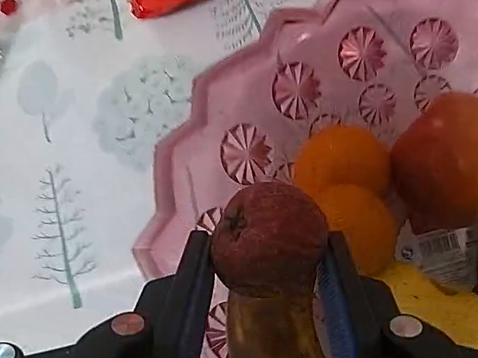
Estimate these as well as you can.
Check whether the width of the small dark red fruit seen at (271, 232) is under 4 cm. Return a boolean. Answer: true
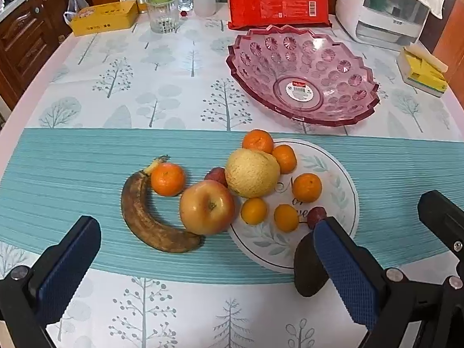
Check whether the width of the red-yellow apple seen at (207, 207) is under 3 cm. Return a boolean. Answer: false
